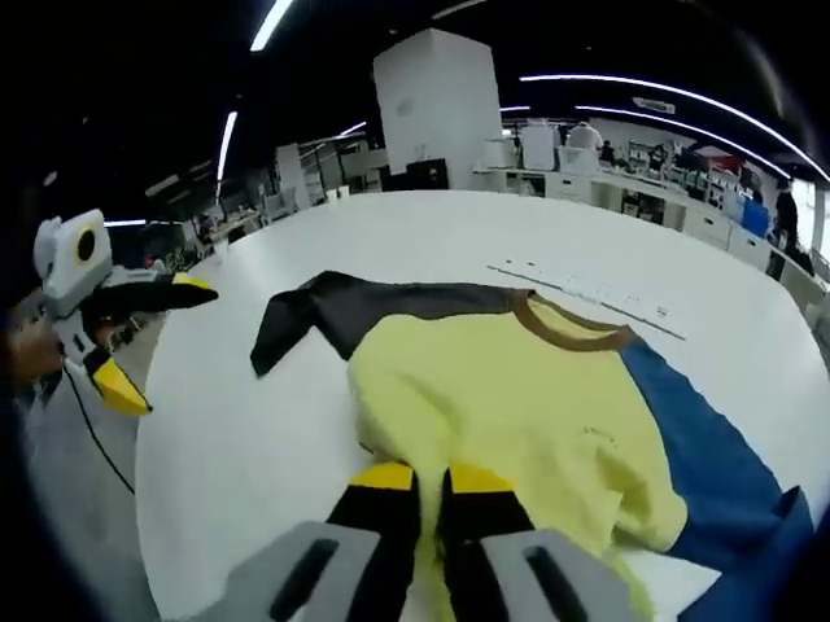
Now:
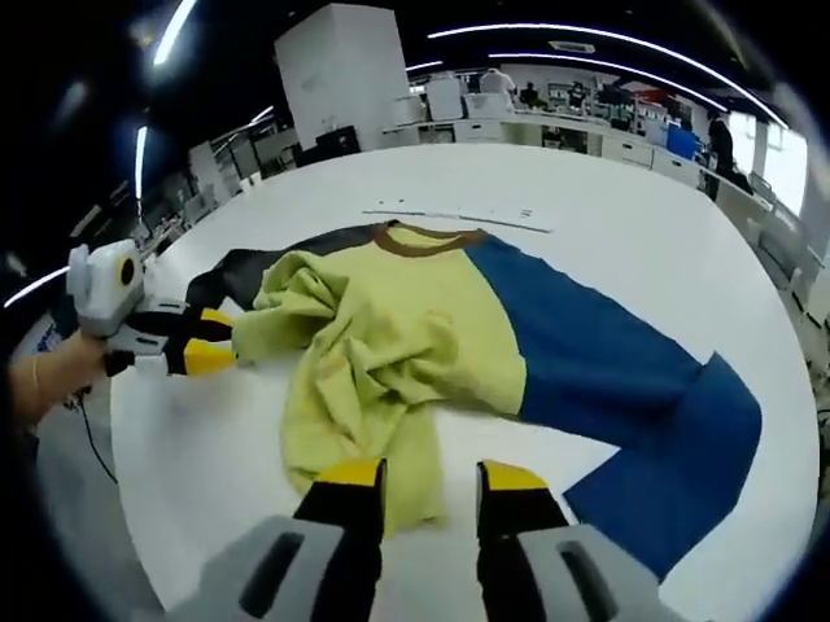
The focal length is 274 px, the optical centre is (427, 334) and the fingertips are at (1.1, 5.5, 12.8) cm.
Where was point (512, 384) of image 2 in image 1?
[673, 527]
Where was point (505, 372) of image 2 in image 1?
[670, 515]
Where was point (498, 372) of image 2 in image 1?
[660, 513]
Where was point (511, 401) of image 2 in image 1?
[667, 542]
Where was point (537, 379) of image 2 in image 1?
[693, 522]
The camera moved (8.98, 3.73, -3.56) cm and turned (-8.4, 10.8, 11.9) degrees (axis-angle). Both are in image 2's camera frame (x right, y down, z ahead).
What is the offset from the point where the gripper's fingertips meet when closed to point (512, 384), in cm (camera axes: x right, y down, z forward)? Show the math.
Match in image 1: (673, 527)
Lens distortion: too large to triangulate
Depth by eye ≈ 14.7 cm
Right of the camera ≈ 4.8 cm
Down from the camera ≈ 2.8 cm
From the fingertips = (right, down, depth) - fingertips = (4.8, 2.8, 14.7) - (1.1, 5.5, 12.8) = (3.7, -2.7, 1.9) cm
Between the fingers? no
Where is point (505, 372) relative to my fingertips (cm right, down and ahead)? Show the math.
Match in image 1: (670, 515)
Lens distortion: too large to triangulate
Depth by eye ≈ 15.2 cm
Right of the camera ≈ 4.5 cm
Down from the camera ≈ 2.2 cm
From the fingertips = (right, down, depth) - fingertips = (4.5, 2.2, 15.2) - (1.1, 5.5, 12.8) = (3.4, -3.3, 2.4) cm
Between the fingers? no
